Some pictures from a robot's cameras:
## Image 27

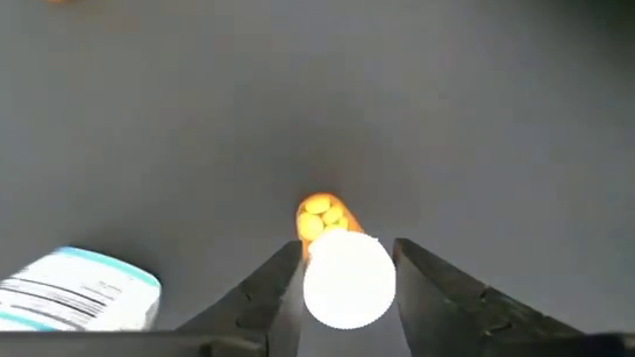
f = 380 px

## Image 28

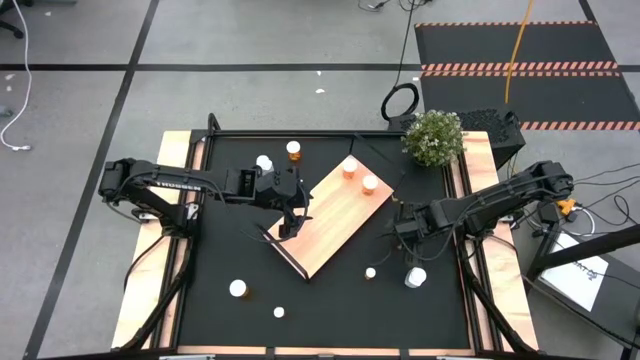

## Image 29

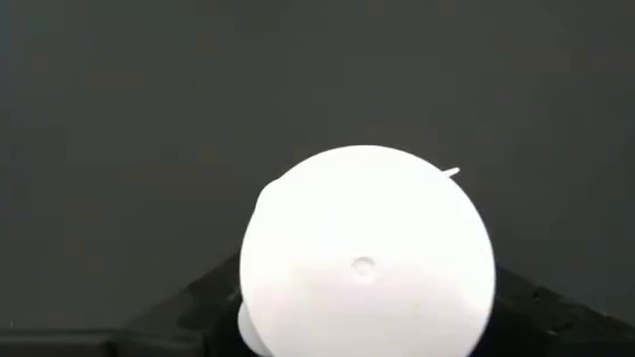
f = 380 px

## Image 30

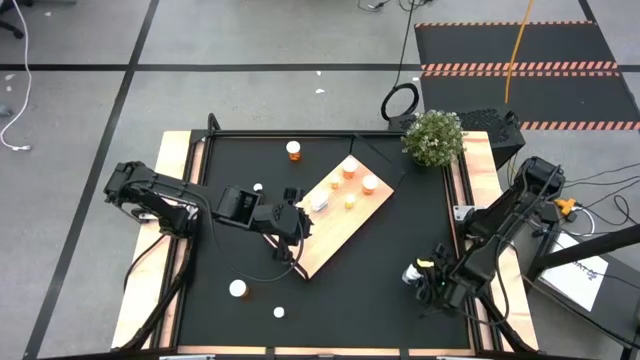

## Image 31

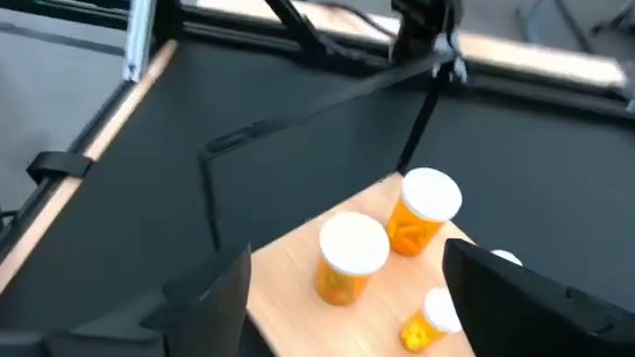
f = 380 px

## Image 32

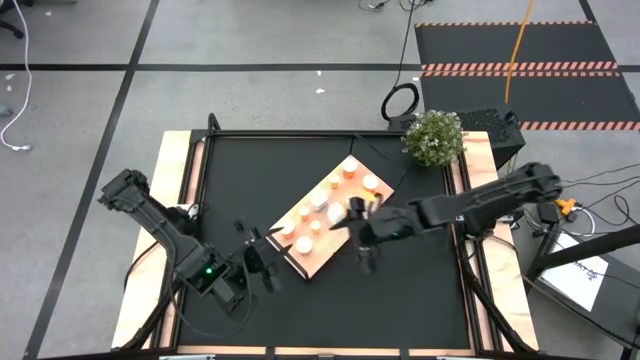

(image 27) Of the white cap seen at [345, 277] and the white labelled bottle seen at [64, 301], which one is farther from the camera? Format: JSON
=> {"estimate": "white labelled bottle"}
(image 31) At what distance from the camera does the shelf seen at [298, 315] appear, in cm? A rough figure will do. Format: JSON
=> {"estimate_cm": 27}
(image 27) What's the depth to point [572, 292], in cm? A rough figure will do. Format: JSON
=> {"estimate_cm": 18}
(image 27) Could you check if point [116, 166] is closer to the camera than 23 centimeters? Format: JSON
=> {"estimate": true}
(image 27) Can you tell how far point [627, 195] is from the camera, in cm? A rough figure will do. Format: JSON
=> {"estimate_cm": 17}
